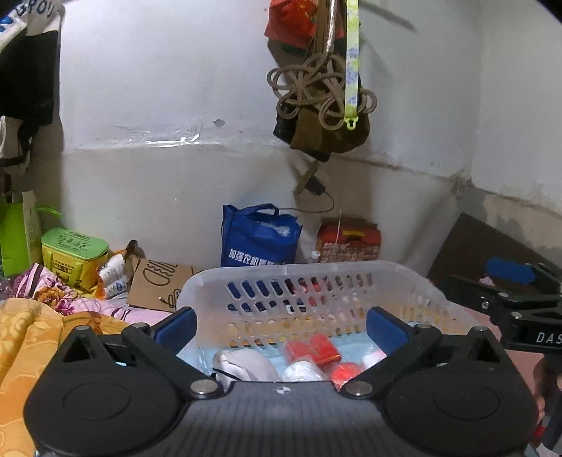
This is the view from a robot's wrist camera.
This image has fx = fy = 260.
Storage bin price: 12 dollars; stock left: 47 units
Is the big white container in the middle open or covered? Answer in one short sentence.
It is open at the top, with no lid on it.
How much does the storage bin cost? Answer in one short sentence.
The storage bin costs 12 dollars.
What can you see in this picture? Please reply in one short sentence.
There is a white slotted basket with red and white items in it, a blue bag, a green and yellow container, a cardboard piece, hanging rope, and a black gripper.
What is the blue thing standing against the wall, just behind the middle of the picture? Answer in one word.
Bag
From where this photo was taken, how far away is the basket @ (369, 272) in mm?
326 millimeters
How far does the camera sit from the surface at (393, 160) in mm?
945 millimeters
